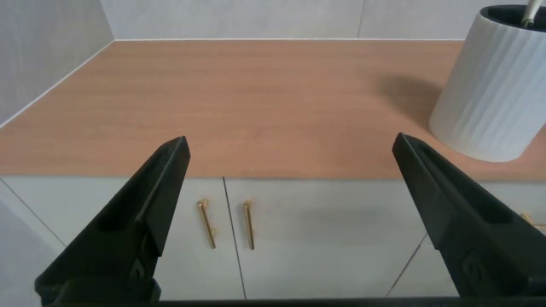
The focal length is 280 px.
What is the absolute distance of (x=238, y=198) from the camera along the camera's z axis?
49.5 cm

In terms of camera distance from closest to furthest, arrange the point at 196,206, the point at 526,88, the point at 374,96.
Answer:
the point at 526,88 < the point at 196,206 < the point at 374,96

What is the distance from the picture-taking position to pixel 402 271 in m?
0.711

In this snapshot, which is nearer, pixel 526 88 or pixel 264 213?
pixel 526 88

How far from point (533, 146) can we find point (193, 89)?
0.674m

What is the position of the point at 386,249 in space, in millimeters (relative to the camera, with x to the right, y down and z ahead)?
(261, 207, 625)

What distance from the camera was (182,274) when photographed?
0.737 meters

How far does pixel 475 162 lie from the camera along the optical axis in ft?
1.486

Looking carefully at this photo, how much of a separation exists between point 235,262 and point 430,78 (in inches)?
26.11

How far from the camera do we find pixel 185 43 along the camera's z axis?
34.23 inches

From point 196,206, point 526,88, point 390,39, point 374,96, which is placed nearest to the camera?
point 526,88

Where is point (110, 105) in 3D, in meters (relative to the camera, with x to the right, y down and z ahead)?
(-0.340, -0.111, 0.586)

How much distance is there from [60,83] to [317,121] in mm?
618

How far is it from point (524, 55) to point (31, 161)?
0.743m

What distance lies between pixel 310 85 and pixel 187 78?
0.299 m

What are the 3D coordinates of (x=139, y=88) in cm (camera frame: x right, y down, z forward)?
(-30.5, -16.0, 64.2)

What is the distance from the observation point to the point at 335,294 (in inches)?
32.27

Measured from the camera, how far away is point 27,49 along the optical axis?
1.955 ft

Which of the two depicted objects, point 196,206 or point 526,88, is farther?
point 196,206

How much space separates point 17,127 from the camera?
52.9 cm

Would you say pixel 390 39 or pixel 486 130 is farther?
pixel 390 39

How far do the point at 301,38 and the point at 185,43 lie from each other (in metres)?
0.370

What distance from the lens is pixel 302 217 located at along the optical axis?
53.6 cm
